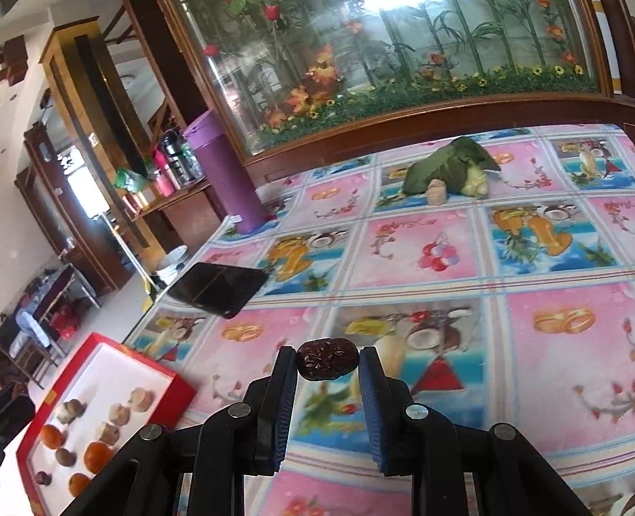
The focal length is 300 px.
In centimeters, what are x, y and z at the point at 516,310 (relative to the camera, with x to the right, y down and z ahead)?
(14.9, 3.7, 18.3)

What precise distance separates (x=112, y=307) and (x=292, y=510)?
3.560 m

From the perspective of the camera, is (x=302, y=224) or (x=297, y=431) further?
(x=302, y=224)

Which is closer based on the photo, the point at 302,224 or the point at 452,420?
the point at 452,420

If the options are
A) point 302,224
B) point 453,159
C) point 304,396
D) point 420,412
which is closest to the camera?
point 420,412

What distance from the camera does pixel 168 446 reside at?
61 mm

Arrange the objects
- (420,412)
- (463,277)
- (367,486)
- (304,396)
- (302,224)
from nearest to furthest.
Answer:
(420,412)
(367,486)
(304,396)
(463,277)
(302,224)

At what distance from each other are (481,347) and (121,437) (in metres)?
0.337

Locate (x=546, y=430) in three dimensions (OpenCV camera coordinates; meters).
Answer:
(0.131, 0.095, 0.107)

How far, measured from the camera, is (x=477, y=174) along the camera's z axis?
1.025 feet

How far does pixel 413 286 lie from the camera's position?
0.824 ft

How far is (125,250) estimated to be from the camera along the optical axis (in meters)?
2.054

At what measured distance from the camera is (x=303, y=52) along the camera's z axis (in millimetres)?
1080

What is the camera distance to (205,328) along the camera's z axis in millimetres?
324

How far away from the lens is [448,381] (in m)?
0.165

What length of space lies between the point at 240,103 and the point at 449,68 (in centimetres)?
100.9

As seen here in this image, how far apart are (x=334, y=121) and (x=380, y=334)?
121.9 cm

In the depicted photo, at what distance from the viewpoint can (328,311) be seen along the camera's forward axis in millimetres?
266

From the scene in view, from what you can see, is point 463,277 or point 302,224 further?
point 302,224

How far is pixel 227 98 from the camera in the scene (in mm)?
1326

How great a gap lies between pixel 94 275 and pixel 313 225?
13.169 ft

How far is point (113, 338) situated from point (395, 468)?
9.474 feet

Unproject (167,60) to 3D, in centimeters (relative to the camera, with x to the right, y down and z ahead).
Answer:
(-85.0, -113.8, 123.4)
